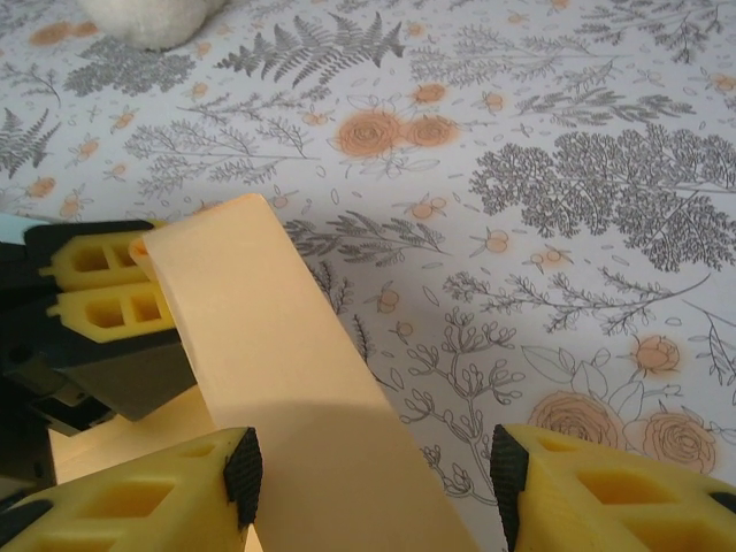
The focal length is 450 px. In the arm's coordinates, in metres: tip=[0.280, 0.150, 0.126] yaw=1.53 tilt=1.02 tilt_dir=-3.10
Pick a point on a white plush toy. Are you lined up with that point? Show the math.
White plush toy: pixel (146, 23)
Going straight down, the gripper lands at: (384, 458)
Offset right in the image ≈ -0.186 m
Offset up in the image ≈ 0.345 m
Image right, in the arm's axes = (cos(yaw), sin(yaw)) = (cos(1.53), sin(1.53)) = (0.041, 0.999)
Image up, in the arm's axes = (-sin(yaw), cos(yaw)) = (-0.999, 0.041)
Move = offset right × image right + offset up × image up = -0.186 × (0.041, 0.999) + 0.345 × (-0.999, 0.041) = (-0.352, -0.172) m
Goal = tip + move = (0.280, 0.150) + (-0.352, -0.172) = (-0.072, -0.022) m
Length of the move = √((-0.352)² + (-0.172)²) = 0.392 m
Lined up (within 0.02 m)? 0.392 ≥ 0.02, so no
